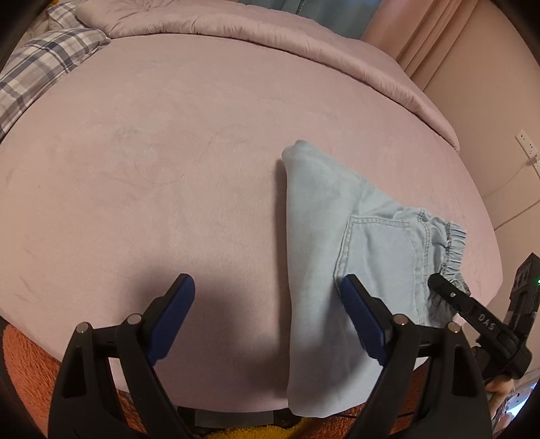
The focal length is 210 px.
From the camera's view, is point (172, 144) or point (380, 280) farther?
point (172, 144)

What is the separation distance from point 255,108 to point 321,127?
3.93 inches

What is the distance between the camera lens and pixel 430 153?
0.421 meters

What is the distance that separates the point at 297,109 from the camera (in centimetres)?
28.4

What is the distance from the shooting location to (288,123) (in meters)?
0.256

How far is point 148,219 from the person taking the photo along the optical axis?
0.143 m

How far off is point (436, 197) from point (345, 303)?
36.2 cm

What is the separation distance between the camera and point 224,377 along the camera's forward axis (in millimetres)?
107

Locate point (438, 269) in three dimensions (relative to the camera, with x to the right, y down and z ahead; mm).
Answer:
(190, 56, 170)

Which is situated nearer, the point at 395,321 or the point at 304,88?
the point at 395,321

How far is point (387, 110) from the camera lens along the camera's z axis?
1.488 feet

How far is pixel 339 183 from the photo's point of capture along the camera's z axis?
0.514 ft

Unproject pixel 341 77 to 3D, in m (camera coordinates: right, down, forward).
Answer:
(0.207, -0.417, 0.470)

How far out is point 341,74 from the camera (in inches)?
19.20

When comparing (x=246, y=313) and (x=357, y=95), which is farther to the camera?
(x=357, y=95)

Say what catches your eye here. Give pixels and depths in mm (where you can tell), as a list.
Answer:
- orange fluffy rug [20,364]
- pink bed sheet [152,168]: 165 mm
- rolled pink quilt [236,26]
- waistband [452,250]

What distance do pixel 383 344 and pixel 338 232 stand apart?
8.7 cm

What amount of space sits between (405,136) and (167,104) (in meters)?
0.505
